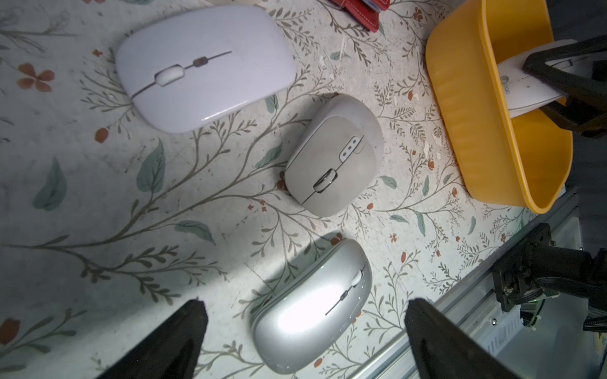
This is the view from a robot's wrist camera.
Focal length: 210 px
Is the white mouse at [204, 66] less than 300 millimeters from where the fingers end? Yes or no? Yes
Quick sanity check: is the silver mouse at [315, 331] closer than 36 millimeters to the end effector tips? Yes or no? No
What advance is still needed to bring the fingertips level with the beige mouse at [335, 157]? 82 millimeters
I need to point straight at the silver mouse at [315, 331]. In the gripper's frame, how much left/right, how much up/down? Right 9 millimeters, down 68 millimeters
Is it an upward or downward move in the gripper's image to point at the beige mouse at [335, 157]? Up
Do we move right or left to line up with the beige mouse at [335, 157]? Right
